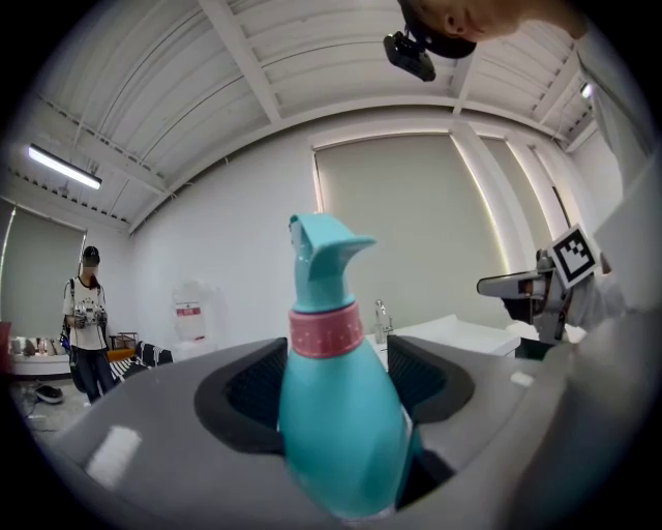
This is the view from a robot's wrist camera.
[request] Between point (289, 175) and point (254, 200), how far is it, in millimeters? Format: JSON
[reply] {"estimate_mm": 359}
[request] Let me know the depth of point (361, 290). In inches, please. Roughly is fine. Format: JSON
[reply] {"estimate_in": 42}
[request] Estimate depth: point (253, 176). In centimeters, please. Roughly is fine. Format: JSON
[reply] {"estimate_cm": 126}
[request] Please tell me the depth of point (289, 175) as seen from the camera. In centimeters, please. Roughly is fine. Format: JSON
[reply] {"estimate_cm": 119}
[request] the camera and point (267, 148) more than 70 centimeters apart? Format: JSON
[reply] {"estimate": true}
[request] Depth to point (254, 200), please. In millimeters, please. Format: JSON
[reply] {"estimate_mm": 1195}
